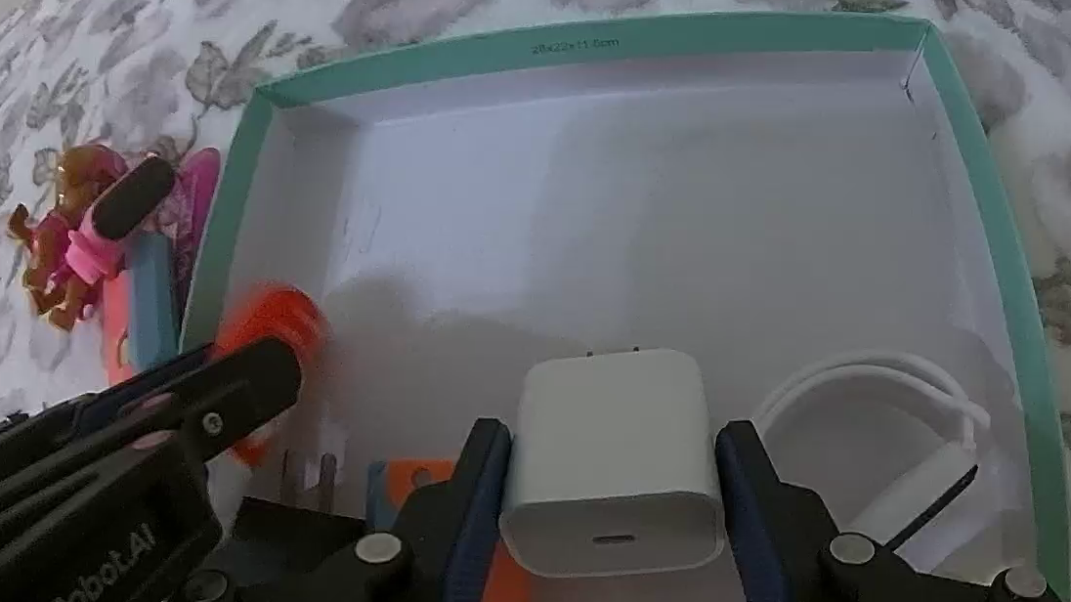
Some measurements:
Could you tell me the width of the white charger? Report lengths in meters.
0.036
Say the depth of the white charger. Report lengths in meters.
0.099
